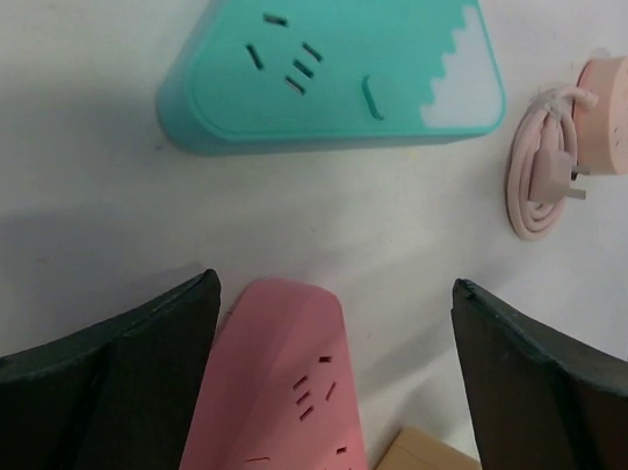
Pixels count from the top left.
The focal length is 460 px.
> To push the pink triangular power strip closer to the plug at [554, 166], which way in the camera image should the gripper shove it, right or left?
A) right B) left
A) right
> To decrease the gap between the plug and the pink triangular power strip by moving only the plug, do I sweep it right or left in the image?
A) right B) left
B) left
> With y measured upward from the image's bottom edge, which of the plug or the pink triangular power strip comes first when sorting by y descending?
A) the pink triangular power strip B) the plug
B) the plug
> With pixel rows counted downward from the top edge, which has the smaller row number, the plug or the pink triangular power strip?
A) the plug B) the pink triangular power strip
A) the plug
